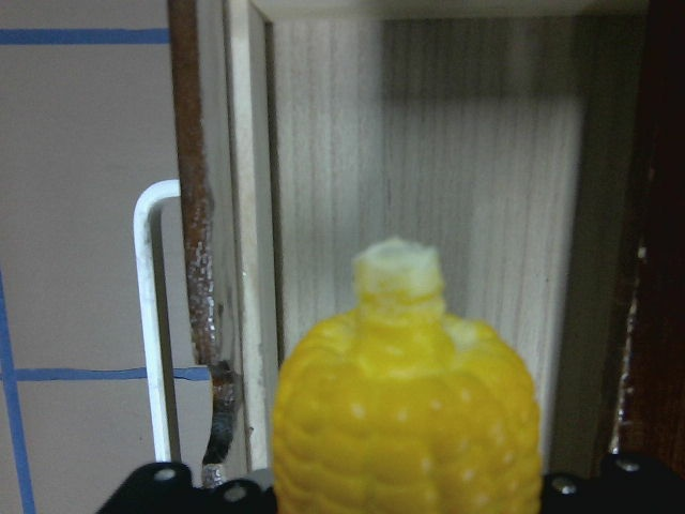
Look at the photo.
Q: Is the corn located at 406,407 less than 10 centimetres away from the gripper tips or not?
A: Yes
